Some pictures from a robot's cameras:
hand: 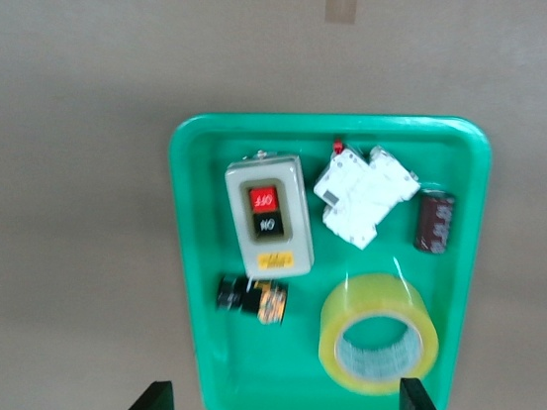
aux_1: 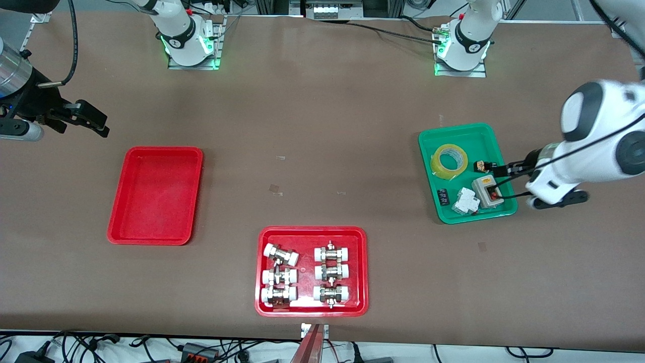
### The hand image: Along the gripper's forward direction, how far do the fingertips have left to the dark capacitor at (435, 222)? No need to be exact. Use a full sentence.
Along where the gripper points, the separation between its tips and the dark capacitor at (435, 222) is 169 mm.

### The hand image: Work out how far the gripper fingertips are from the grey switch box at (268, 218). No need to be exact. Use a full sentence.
The distance separating the grey switch box at (268, 218) from the fingertips is 165 mm.

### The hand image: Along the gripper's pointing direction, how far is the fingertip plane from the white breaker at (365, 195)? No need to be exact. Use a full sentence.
Only counting the approach direction, the white breaker at (365, 195) is forward of the fingertip plane by 156 mm.

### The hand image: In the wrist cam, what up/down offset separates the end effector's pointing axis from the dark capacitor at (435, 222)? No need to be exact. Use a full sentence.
In the end effector frame, the vertical misalignment between the approach axis and the dark capacitor at (435, 222) is 64 mm up.

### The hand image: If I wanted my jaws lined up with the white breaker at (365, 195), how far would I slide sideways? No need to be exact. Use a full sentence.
Centering the tool tip on the white breaker at (365, 195) calls for a sideways translation of 53 mm to the right.

